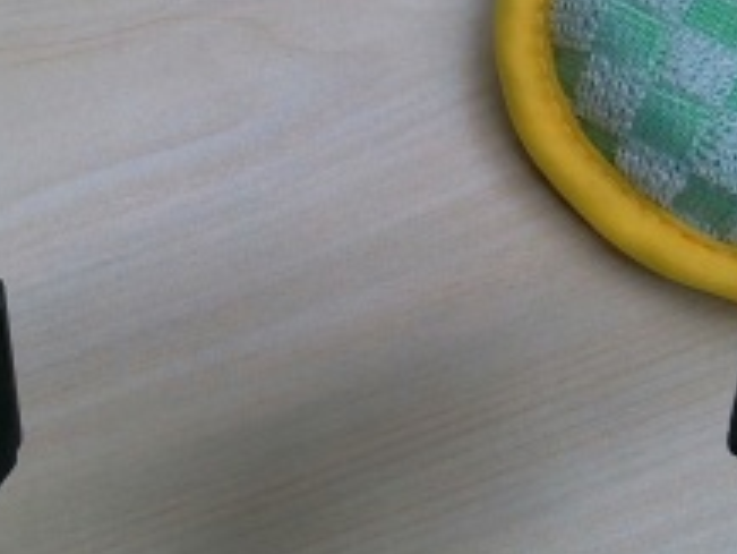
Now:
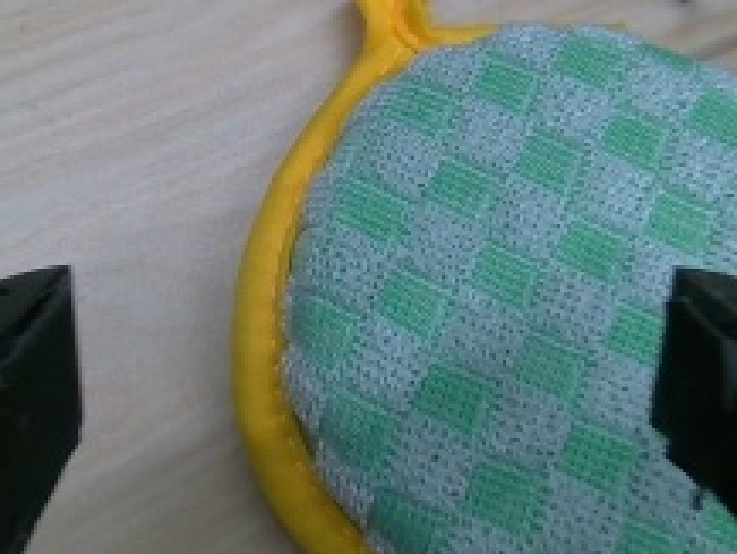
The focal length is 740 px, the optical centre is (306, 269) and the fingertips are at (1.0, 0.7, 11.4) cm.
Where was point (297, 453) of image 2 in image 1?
[553, 93]
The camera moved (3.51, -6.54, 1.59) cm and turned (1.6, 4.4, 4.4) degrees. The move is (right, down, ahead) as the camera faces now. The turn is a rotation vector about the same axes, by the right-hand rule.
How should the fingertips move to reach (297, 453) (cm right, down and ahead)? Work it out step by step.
Match in image 1: (553, 93)
Lens distortion: small
Without the rotation = (553, 93) rotated by (-1.6, -4.4, -4.4) degrees = (477, 102)
Parallax in y = 102 - 453 = -351 px
Pixels from centre = 102 - 269 = -167 px
Depth = (focal length * move down - pixels from centre * move ahead) / parallax = (740 * (-6.54) - (-167) * 1.59) / (-351) = (-4839.6 - (-265.53)) / (-351) = -4574.07 / (-351) = 13.0 cm
Right of the camera = (x - centre x) * depth / focal length = (297 - 306) * 13.0 / 740 = -0.2 cm
Down from the camera = (y - centre y) * depth / focal length = (453 - 269) * 13.0 / 740 = 3.2 cm
From the fingertips = (right, down, depth) - fingertips = (-0.2, 3.2, 13.0) - (1.0, 0.7, 11.4) = (-1.2, 2.5, 1.6) cm
Would the fingertips close on that exact spot? no
